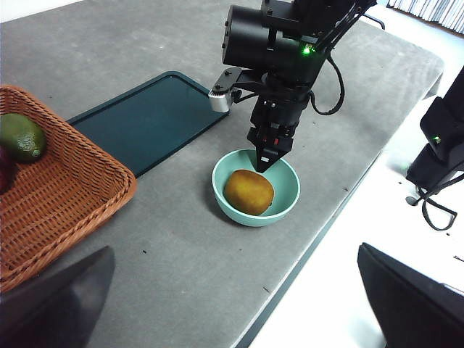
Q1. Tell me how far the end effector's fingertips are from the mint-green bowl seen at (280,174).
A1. 36.2 cm.

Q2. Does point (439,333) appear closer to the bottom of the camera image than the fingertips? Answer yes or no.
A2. Yes.

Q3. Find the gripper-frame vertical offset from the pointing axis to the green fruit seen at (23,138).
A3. Down: 3.6 cm.

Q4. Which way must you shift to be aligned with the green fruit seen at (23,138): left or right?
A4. Left.

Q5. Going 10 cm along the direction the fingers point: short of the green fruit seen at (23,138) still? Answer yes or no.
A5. Yes.

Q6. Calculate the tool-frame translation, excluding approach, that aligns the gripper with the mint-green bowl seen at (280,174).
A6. Right: 6.2 cm; down: 9.6 cm.

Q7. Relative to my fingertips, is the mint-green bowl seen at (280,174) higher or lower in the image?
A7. Higher.

